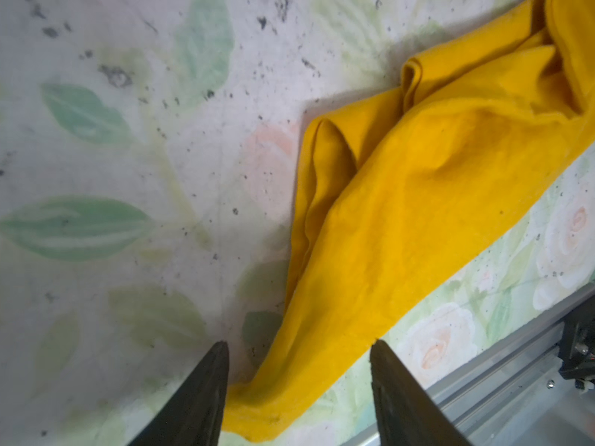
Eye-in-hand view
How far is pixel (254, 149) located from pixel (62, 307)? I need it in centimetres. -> about 8.0 centimeters
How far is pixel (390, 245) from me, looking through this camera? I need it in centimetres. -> about 10.3 centimeters
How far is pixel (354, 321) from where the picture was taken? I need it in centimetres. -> about 10.3 centimeters
